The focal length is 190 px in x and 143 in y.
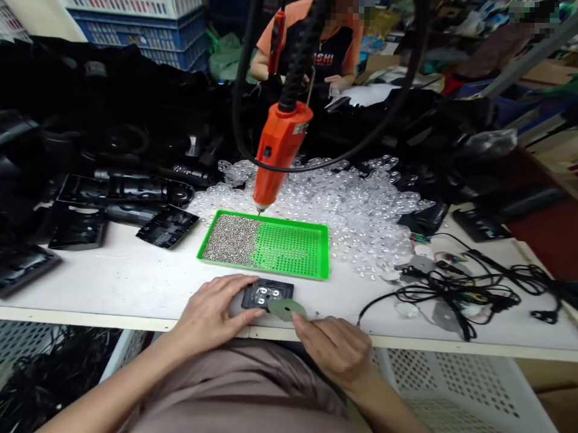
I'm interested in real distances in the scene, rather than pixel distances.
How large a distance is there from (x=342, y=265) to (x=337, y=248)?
0.048m

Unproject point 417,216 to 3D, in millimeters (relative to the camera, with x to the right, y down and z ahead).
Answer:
(296, 0, 511)

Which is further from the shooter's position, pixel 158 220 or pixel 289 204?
pixel 289 204

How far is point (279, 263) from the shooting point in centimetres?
38.3

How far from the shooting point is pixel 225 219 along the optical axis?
15.85 inches

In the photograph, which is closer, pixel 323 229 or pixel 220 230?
pixel 220 230

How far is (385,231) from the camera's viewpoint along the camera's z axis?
48.1cm

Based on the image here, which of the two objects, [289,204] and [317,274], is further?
[289,204]

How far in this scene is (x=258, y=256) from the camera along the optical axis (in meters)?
0.381

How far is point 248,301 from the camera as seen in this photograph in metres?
0.311

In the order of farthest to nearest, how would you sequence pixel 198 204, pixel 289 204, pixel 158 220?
pixel 289 204 → pixel 198 204 → pixel 158 220

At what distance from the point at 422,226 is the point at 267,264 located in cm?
37.9

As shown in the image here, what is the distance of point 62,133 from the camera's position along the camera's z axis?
0.303m

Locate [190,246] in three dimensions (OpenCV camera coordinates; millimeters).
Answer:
(-206, 85, 371)

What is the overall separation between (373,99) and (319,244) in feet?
2.584

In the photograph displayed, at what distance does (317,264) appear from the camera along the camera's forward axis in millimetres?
404

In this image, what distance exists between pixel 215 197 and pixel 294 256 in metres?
0.255

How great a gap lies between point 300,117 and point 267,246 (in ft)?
1.032

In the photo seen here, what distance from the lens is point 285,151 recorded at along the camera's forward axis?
171mm

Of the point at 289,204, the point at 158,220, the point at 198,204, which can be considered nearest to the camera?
the point at 158,220

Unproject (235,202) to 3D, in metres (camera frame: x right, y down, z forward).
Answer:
(-0.133, -0.046, 0.460)

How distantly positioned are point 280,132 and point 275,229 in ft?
1.012

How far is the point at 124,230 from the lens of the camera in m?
0.355
